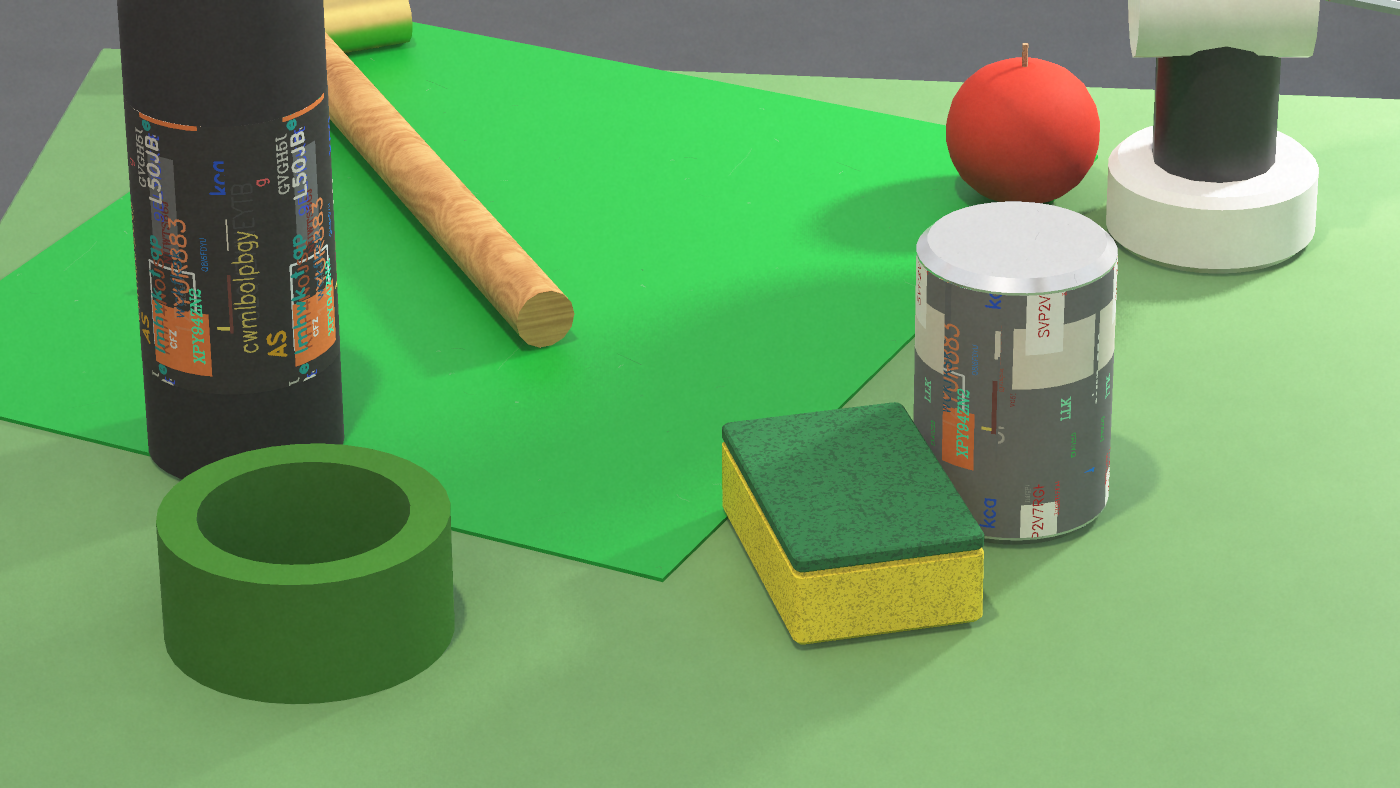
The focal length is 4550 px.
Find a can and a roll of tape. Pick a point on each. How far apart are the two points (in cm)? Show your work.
Can: at (1018, 364), depth ≈ 165.4 cm
Roll of tape: at (306, 608), depth ≈ 157.7 cm
Offset across the image ≈ 26.6 cm
Depth offset = 165.4 - 157.7 = 7.7 cm
Distance = √(offset across the image² + depth offset²) = √(26.6² + 7.7²) = 27.7 cm
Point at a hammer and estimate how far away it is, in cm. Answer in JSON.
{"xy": [431, 176], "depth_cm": 192.5}
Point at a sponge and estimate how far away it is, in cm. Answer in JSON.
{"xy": [852, 523], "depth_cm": 163.0}
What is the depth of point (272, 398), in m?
1.719
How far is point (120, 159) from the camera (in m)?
2.007
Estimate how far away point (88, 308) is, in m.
1.872
